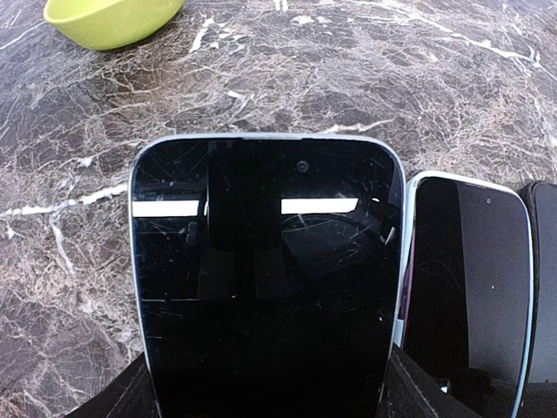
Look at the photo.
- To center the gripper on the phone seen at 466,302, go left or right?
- right
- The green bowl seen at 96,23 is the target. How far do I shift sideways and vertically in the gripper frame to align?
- 4.1 inches to the left, 5.1 inches up
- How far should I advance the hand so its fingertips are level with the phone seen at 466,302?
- about 0.7 inches
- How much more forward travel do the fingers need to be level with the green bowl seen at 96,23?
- about 4.2 inches
